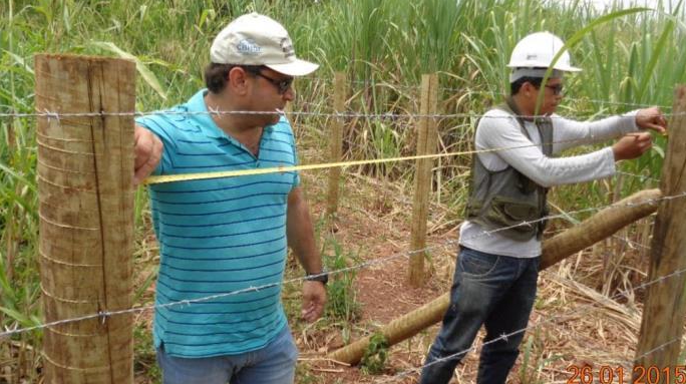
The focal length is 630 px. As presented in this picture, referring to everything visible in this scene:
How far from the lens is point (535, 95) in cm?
217

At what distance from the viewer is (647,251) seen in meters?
3.42

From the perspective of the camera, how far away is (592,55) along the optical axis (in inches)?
142

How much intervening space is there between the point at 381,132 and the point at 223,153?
141 inches

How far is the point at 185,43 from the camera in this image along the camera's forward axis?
3.89m

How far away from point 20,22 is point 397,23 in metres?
3.33

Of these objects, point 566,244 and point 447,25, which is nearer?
point 566,244

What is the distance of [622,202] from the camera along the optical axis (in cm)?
202

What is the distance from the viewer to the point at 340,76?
4.39 meters

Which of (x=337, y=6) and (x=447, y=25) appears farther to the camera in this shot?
(x=337, y=6)

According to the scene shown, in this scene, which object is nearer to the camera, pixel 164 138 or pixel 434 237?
pixel 164 138

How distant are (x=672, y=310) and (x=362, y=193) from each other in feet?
10.4

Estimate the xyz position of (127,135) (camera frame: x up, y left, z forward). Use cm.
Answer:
(8, 32, 95)

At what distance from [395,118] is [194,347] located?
380 centimetres

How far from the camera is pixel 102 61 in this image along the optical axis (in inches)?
35.3

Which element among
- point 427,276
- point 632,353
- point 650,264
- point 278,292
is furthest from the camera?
point 427,276

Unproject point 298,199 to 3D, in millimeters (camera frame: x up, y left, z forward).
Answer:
(-21, 131, 1868)

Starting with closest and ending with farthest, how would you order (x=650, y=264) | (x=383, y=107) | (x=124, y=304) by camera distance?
(x=124, y=304) → (x=650, y=264) → (x=383, y=107)

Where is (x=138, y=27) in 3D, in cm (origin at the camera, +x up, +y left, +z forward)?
(83, 103, 322)

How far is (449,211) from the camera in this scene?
462 centimetres

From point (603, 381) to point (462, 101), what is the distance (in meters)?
2.53

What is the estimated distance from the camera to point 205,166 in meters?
1.47

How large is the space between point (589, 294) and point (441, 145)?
184 cm
